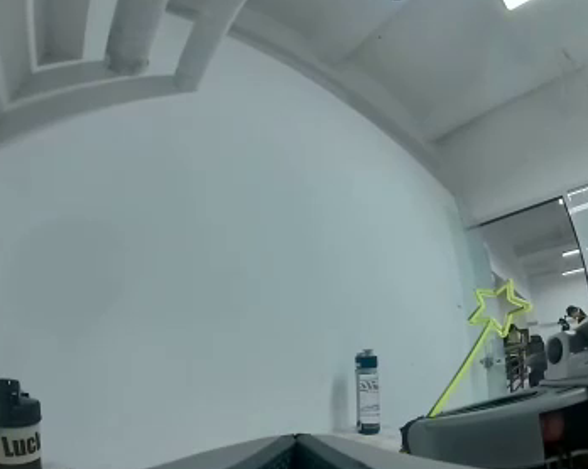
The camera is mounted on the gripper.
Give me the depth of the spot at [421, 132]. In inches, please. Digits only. 113.4
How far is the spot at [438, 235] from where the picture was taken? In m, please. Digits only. 1.651
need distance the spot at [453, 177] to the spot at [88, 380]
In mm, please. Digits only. 3423
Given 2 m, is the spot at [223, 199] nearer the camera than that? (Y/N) Y
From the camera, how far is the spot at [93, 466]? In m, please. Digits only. 0.297
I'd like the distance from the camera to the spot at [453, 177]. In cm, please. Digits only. 275.3
